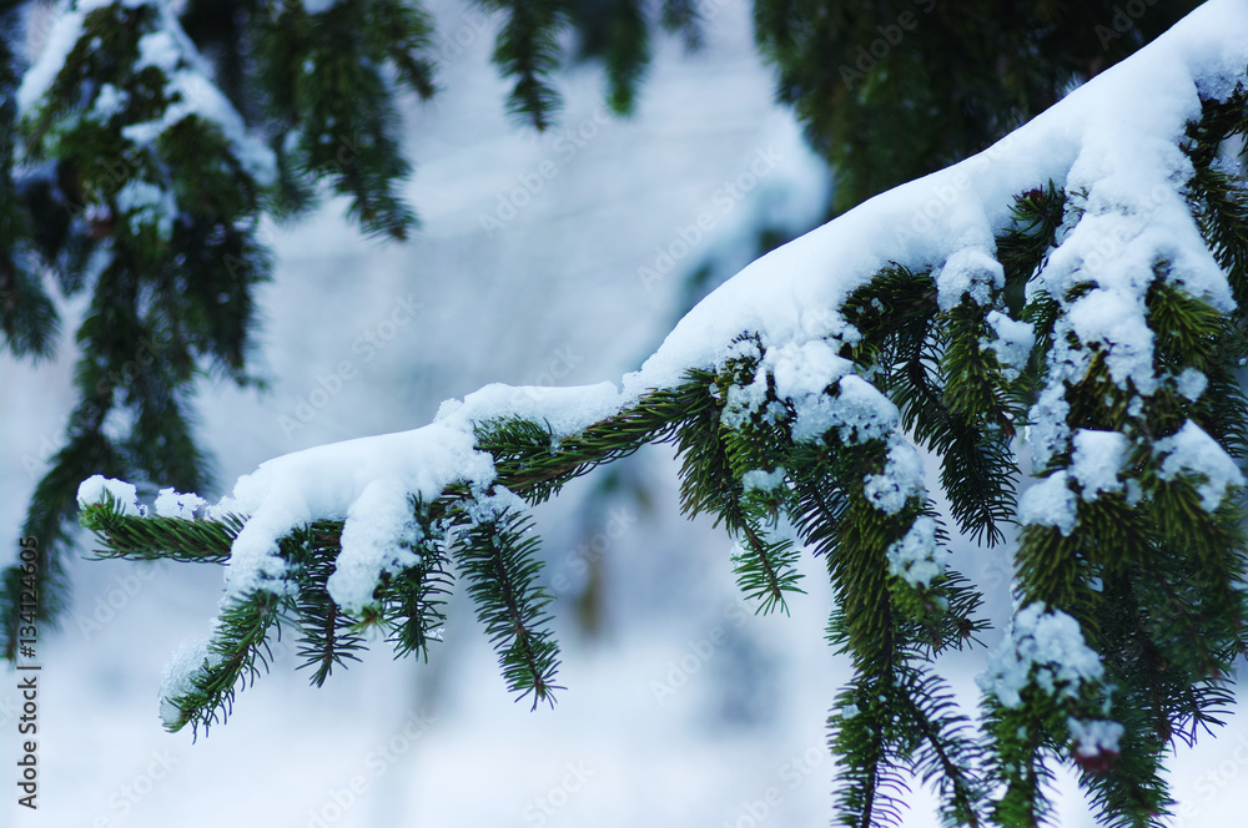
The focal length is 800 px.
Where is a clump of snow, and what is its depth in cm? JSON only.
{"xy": [373, 543], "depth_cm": 31.3}
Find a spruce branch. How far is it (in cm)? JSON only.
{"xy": [512, 601], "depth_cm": 35.4}
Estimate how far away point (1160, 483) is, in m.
0.272
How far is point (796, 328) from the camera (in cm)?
33.9
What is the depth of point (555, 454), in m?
0.351
